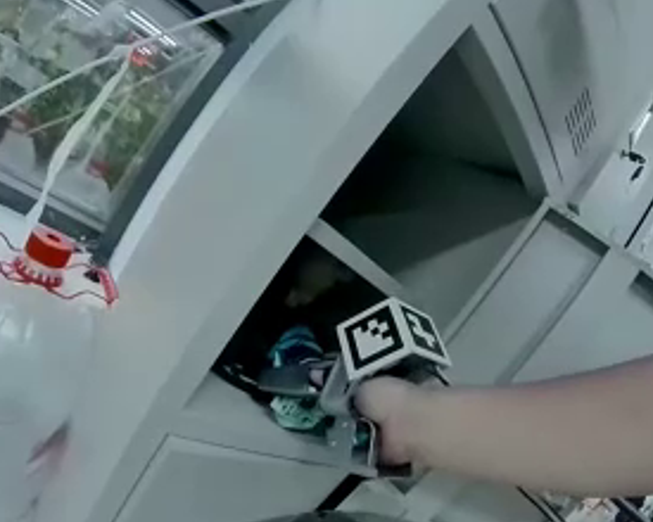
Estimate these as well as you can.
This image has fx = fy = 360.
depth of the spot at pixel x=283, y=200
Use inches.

10.7 in.

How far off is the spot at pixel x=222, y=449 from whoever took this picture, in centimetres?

32.1 cm.

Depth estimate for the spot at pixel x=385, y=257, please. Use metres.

0.596 m.

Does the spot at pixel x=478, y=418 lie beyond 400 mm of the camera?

No.

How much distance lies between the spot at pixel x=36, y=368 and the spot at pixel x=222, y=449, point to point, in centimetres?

31.0 cm.

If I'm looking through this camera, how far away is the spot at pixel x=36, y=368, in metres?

0.396 m.

